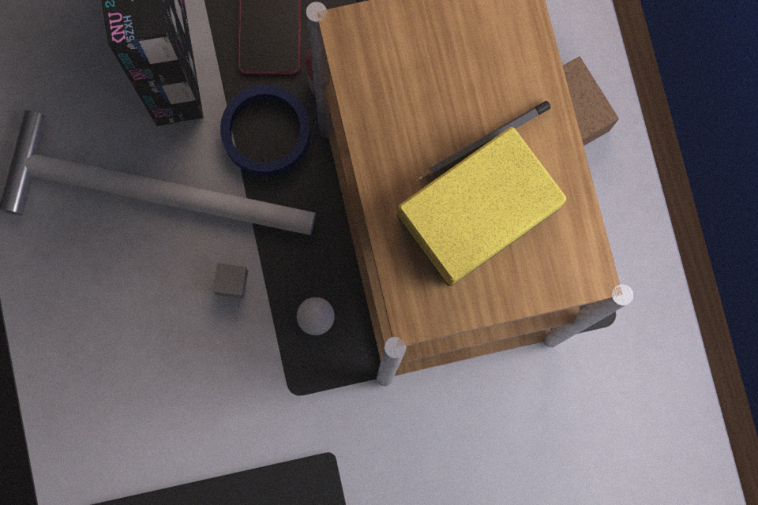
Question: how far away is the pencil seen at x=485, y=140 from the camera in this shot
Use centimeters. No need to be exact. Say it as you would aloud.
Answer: one hundred three centimetres

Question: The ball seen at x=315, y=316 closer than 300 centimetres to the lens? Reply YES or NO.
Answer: YES

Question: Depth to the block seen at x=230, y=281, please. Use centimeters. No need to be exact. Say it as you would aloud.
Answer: one hundred thirty-seven centimetres

